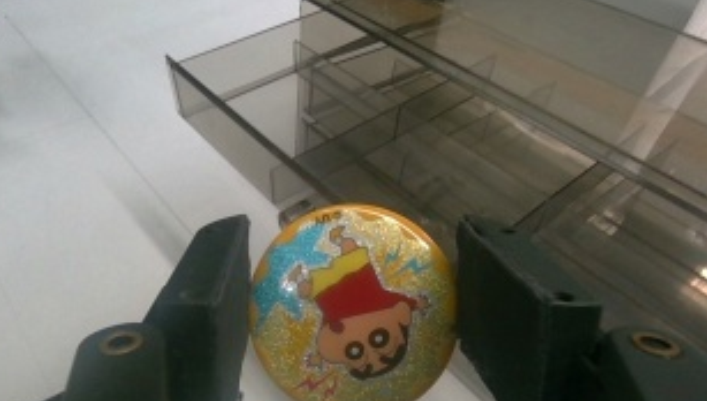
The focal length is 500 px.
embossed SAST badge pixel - not visible
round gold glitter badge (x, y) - 353,309
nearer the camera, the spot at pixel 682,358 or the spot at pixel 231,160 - the spot at pixel 682,358
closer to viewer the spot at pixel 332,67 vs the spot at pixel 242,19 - the spot at pixel 332,67
